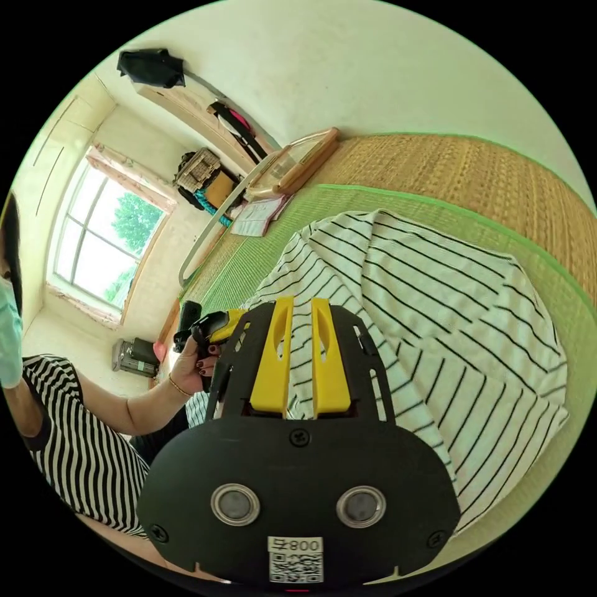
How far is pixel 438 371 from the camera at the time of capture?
0.129 metres

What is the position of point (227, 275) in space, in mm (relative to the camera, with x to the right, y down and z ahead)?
(-226, -82, 508)

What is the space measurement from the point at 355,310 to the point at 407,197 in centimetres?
21.1

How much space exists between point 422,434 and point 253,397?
0.173 m

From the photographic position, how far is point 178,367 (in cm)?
23.1

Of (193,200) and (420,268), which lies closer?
(420,268)

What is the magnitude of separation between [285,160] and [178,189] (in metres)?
2.111

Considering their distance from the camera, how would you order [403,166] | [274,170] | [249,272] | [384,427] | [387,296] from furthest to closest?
[274,170], [249,272], [403,166], [387,296], [384,427]

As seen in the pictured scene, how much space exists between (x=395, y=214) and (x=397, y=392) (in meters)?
0.243

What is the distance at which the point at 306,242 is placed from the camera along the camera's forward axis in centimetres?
32.6

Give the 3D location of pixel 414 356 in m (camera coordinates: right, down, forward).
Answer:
(0.117, 0.055, 0.150)

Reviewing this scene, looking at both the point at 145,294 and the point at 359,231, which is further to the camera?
the point at 145,294

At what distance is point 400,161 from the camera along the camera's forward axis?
25.7cm

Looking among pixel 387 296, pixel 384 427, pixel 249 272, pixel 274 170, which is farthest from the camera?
pixel 274 170

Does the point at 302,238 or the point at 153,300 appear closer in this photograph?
the point at 302,238

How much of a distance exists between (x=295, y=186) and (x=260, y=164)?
0.407m

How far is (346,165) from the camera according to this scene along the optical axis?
1.185ft

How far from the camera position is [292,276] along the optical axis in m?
0.314

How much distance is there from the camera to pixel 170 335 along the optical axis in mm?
2631

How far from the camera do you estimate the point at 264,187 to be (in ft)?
1.605

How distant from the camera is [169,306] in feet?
8.589

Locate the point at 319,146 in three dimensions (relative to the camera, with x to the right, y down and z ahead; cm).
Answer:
(5.6, -46.0, 38.9)

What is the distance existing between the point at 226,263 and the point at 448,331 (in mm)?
616
